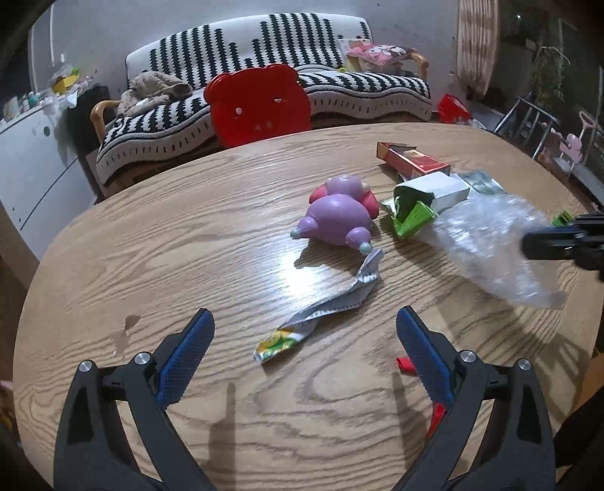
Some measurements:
[request] distance from the round wooden table at (x=151, y=264) to the torn white-and-green box at (x=434, y=189)? [cm] Answer in a sentence.
[reply] The 3D distance between the round wooden table at (x=151, y=264) and the torn white-and-green box at (x=434, y=189) comes to 27.1 cm.
[request] How far is the round wooden table at (x=151, y=264) from me, looking through this camera? [cm] Answer in a sentence.
[reply] The round wooden table at (x=151, y=264) appears at a camera distance of 19.1 cm.
[request] Say which is nearer to the lens: the purple toy at (x=340, y=215) or the red chair at (x=259, y=106). Answer in a sentence.
[reply] Of the two, the purple toy at (x=340, y=215) and the red chair at (x=259, y=106), the one nearest the camera is the purple toy.
[request] Range to the bag at (x=487, y=242)? [cm] Answer in a sentence.
[reply] Seen from the camera, the bag at (x=487, y=242) lies at a depth of 11.1 cm.
[request] If you measured straight from the bag at (x=487, y=242) to the red carton at (x=413, y=159) with a ruler, what would you get? [cm] Answer in a sentence.
[reply] Going straight from the bag at (x=487, y=242) to the red carton at (x=413, y=159) covers 16.0 cm.
